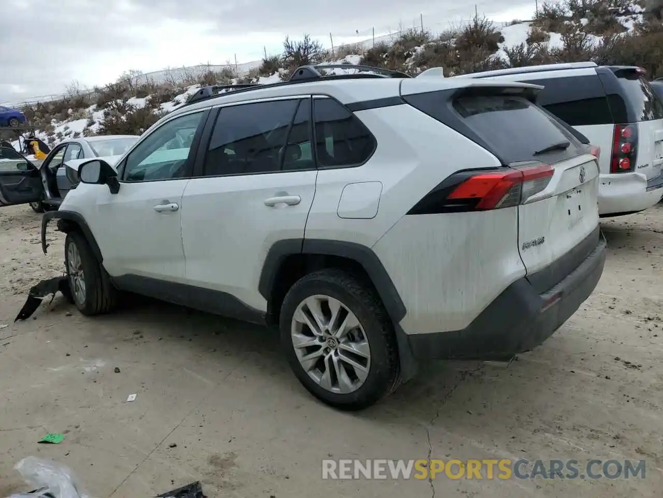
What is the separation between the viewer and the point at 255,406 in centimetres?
322

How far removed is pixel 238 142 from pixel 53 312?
9.67ft

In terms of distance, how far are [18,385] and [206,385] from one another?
4.34ft

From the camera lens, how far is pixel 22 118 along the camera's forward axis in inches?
934

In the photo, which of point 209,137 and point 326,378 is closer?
point 326,378

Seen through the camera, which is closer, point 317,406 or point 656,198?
point 317,406

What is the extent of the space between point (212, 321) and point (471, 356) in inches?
105

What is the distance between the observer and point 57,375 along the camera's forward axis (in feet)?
12.4

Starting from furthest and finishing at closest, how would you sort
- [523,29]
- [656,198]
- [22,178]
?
[523,29] → [22,178] → [656,198]

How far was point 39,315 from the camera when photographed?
5.08 m

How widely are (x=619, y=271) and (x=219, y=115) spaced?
4.16 metres

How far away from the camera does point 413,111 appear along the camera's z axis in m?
2.70

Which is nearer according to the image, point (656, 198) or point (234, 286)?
point (234, 286)

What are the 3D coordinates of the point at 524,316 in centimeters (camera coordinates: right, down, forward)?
(89, 31, 245)

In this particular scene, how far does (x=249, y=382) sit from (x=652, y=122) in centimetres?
514

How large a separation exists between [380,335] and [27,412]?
2250mm

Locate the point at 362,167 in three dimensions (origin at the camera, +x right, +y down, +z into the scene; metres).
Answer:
(0.16, -0.43, 2.78)

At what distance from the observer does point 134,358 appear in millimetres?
3988

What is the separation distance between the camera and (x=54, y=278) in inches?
211

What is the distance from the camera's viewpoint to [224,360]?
12.7 ft

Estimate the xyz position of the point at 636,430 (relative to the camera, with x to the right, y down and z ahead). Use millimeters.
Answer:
(1584, 941, 2775)

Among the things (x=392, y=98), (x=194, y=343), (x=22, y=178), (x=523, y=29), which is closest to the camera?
(x=392, y=98)

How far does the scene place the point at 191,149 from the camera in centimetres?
372
